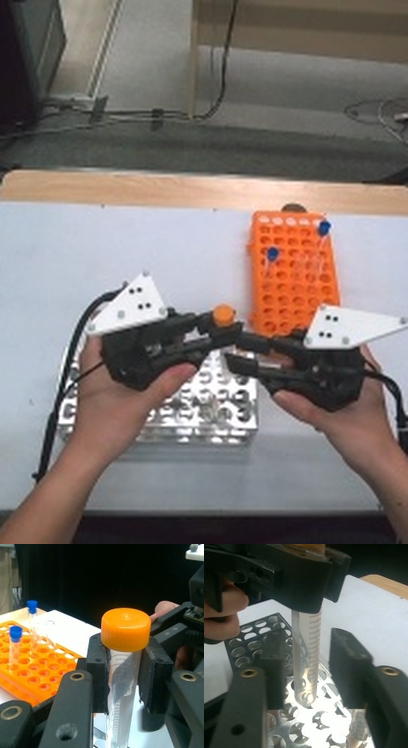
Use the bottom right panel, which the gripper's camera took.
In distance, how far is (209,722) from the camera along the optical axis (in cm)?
5.9

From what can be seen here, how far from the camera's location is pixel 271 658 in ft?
0.24

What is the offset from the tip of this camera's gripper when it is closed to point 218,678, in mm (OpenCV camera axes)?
(-154, 50, 196)

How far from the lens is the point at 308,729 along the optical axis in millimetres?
162

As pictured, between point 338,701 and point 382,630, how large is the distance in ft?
0.80

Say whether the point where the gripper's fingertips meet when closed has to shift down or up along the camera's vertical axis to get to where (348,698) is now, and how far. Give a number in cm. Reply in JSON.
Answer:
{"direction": "down", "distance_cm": 1.8}

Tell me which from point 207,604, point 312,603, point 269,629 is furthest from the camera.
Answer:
point 269,629

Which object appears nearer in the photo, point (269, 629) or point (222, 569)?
point (222, 569)

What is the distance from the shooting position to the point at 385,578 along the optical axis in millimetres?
596

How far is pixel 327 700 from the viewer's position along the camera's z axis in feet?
0.60

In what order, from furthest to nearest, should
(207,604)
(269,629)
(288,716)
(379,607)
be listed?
(379,607), (269,629), (288,716), (207,604)

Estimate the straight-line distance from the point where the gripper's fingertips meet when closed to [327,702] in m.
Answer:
0.09

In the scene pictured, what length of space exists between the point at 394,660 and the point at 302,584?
0.28 meters

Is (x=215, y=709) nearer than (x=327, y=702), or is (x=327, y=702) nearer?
(x=215, y=709)

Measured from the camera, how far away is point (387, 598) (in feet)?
1.54

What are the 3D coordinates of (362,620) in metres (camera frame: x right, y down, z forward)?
(0.120, -0.054, 0.404)

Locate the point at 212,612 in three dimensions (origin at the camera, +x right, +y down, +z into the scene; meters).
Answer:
(-0.076, -0.027, 0.145)

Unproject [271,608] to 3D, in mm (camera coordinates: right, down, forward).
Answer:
(-89, -95, 469)

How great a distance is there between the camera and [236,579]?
0.10 meters

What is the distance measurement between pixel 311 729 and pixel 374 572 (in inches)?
56.16

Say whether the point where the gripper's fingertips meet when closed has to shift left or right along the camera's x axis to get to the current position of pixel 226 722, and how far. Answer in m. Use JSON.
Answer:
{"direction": "left", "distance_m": 0.023}

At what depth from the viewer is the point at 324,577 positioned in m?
0.08

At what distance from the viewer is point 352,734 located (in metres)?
0.16

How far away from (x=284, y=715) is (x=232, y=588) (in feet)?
0.40

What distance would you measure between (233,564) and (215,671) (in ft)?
0.91

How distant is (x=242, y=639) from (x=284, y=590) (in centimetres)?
20.0
